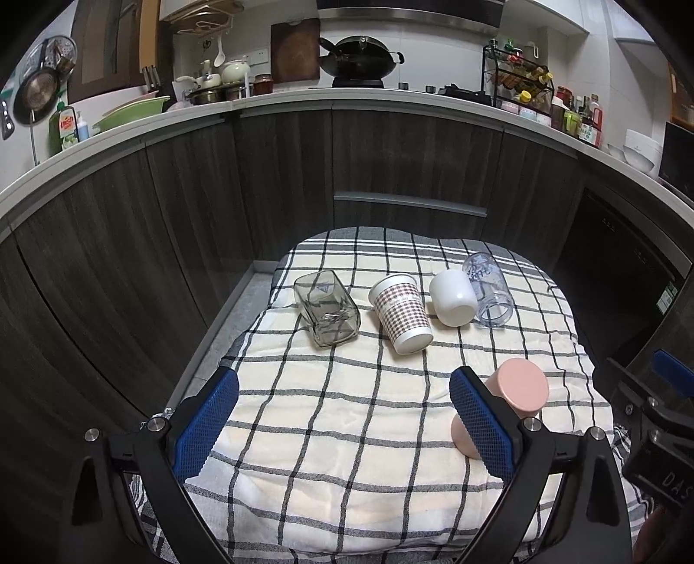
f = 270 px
Operator: Hey, how wide's the patterned paper cup at (396,298)? No need to be exact. Answer in a sentence.
Robot: The patterned paper cup at (396,298) is approximately 2 inches in width.
Operator: Using depth, how far is the patterned paper cup at (396,298) from the cloth at (333,459)? No need to be exact. Reply in plain English.
Robot: Straight-line distance, the patterned paper cup at (396,298) to the cloth at (333,459): 8 inches.
Operator: Give the true size of the patterned paper cup at (396,298) along its longest axis. No need to be exact. Answer in a sentence.
Robot: The overall length of the patterned paper cup at (396,298) works out to 4 inches.
Operator: Out of the white cup at (454,298) and the pink cup at (516,380), which one is the farther away? Answer in a sentence.
Robot: Given the white cup at (454,298) and the pink cup at (516,380), the farther one from the lens is the white cup.
